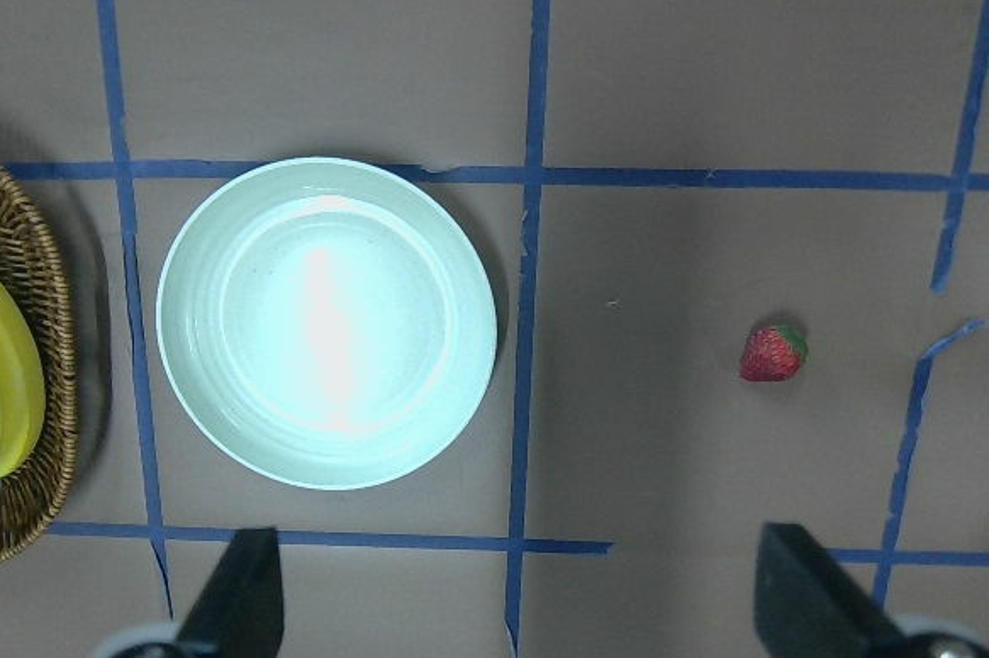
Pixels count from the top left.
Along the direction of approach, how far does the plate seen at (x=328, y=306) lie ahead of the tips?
317 mm
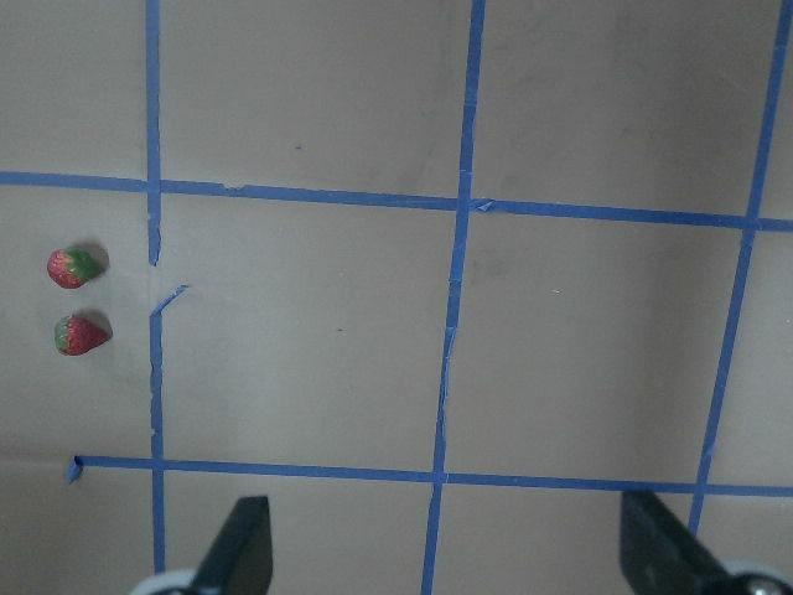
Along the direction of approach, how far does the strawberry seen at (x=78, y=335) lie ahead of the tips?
281 mm
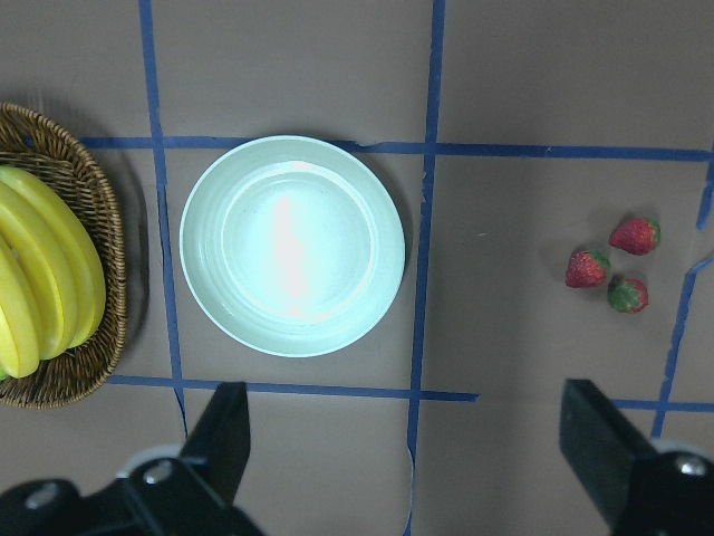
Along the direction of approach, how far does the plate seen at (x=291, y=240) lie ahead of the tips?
314 mm
